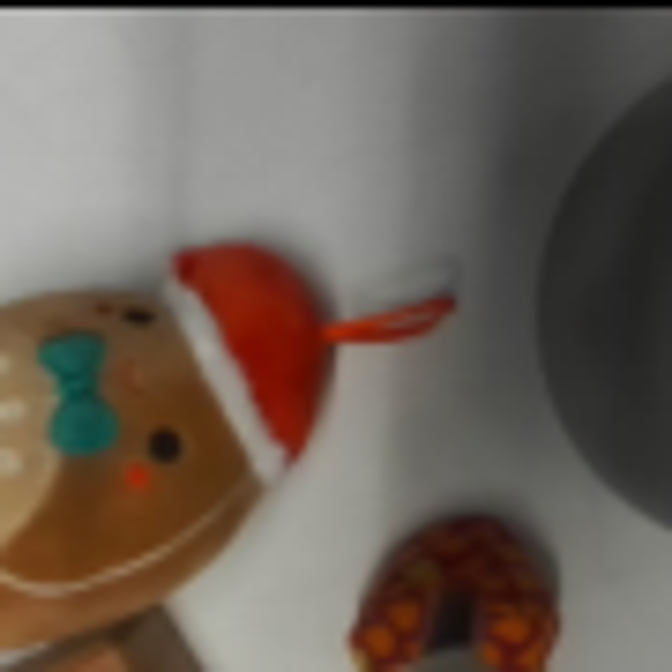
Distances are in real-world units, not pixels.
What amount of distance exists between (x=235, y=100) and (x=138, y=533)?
143 millimetres

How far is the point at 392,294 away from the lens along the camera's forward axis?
1.022 ft

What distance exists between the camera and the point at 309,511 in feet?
1.053

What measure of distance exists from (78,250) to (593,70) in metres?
0.176

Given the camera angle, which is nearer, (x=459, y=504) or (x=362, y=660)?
(x=362, y=660)

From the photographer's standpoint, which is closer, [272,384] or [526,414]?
[272,384]

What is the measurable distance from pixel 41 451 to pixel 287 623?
118 millimetres

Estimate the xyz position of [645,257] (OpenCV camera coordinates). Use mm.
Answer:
(89, -24, 257)

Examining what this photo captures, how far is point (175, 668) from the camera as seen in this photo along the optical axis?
0.317 metres

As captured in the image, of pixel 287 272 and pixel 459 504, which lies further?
pixel 459 504

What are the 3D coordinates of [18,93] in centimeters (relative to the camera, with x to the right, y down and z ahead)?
(-9.4, -7.2, 32.4)

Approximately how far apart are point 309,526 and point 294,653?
0.160ft

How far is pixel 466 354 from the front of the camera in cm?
30.9

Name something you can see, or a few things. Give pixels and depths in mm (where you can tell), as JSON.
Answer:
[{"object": "gingerbread-man toy", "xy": [70, 444], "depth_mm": 252}, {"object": "small red-orange toy", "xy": [459, 601]}]

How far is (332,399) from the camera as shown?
0.317m

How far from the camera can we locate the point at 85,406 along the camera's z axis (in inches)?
10.02

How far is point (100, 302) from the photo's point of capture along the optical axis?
275 mm

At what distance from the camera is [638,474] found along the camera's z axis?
0.268 metres
